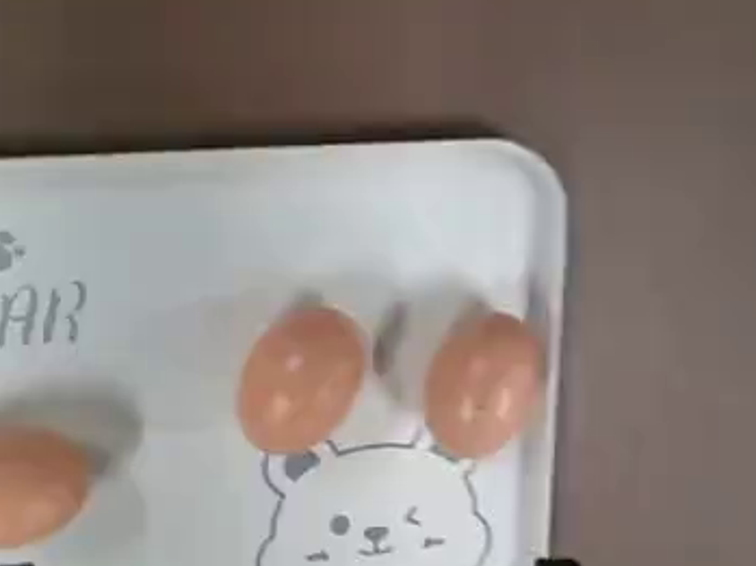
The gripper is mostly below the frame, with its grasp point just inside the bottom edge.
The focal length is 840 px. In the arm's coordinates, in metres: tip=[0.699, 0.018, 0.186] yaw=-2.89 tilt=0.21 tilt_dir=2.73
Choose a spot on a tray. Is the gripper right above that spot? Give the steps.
Tray: at (105, 289)
Going straight down, the gripper lands at: (244, 305)
Error right in the picture ≈ -0.051 m
Error up in the picture ≈ 0.009 m
Picture right, in the arm's axes = (cos(yaw), sin(yaw)) = (cos(-2.89), sin(-2.89)) = (-0.969, -0.249)
Picture up, in the arm's axes = (-sin(yaw), cos(yaw)) = (0.249, -0.969)
Move = error right * picture right + error up * picture up = -0.051 * (-0.969, -0.249) + 0.009 * (0.249, -0.969) = (0.052, 0.004) m
Target = tip + move = (0.699, 0.018) + (0.052, 0.004) = (0.751, 0.022) m
Distance to move = sqrt(0.052^2 + 0.004^2) = 0.052 m
Lined up (within 0.02 m)? 0.052 >= 0.02, so no
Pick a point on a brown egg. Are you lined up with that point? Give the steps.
Brown egg: at (3, 484)
Going straight down, the gripper lands at: (244, 305)
Error right in the picture ≈ -0.089 m
Error up in the picture ≈ -0.054 m
Picture right, in the arm's axes = (cos(yaw), sin(yaw)) = (cos(-2.89), sin(-2.89)) = (-0.969, -0.249)
Picture up, in the arm's axes = (-sin(yaw), cos(yaw)) = (0.249, -0.969)
Move = error right * picture right + error up * picture up = -0.089 * (-0.969, -0.249) + (-0.054) * (0.249, -0.969) = (0.073, 0.074) m
Target = tip + move = (0.699, 0.018) + (0.073, 0.074) = (0.772, 0.092) m
Distance to move = sqrt(0.073^2 + 0.074^2) = 0.104 m
Lined up (within 0.02 m)? 0.104 >= 0.02, so no
